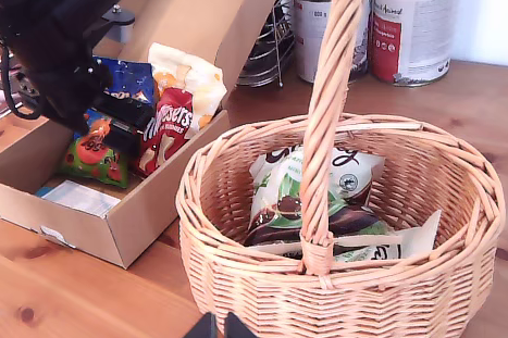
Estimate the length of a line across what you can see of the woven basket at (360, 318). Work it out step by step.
Real size ≈ 20.6 cm
Edge pixels: (267, 122), (488, 293)
Size in the image = √((488 - 267)² + (293 - 122)²) = 279 px
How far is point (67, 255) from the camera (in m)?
0.510
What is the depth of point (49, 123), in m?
0.594
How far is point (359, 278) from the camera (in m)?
0.276
